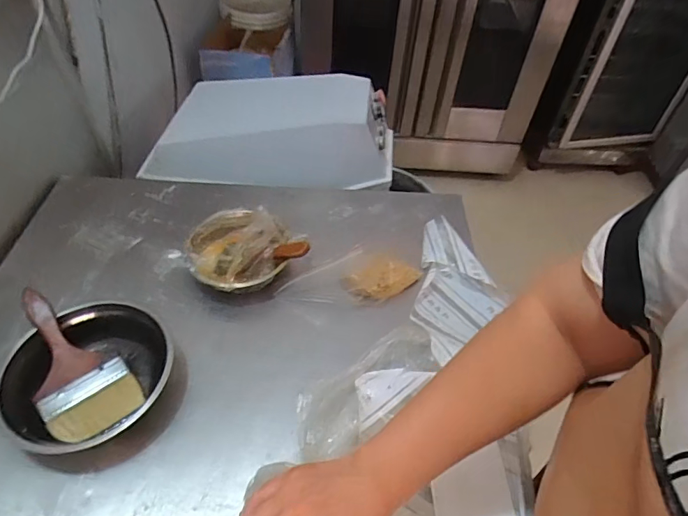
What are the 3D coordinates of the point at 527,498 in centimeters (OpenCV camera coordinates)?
(21.7, 28.4, 53.1)

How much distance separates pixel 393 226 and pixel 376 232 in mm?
35

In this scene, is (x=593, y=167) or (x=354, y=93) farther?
(x=593, y=167)

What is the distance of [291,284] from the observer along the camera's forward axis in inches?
27.12

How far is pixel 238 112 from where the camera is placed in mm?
1215

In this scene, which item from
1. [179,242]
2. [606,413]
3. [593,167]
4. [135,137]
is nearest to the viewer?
[606,413]

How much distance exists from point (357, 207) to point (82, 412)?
549mm

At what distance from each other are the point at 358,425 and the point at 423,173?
5.639ft

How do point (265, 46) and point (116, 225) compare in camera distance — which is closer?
point (116, 225)

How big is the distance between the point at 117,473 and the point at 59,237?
42.5 centimetres

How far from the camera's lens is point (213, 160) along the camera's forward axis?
1.050 metres

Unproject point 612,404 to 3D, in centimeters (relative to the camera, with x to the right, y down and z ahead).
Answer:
(17.3, 9.5, 29.0)

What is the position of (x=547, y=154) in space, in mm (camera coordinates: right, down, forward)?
(945, -481, 2093)

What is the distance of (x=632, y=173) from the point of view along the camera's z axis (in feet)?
7.226

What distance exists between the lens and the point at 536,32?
1.713 m

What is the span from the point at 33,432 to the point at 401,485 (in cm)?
43.1

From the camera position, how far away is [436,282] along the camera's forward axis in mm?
739

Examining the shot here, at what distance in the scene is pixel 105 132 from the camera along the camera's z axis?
1.096m

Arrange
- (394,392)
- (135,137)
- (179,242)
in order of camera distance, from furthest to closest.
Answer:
(135,137) > (179,242) > (394,392)

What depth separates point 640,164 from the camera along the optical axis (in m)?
2.125

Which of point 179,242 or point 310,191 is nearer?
point 179,242

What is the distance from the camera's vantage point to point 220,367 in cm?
63.0

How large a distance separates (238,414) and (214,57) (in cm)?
136.2
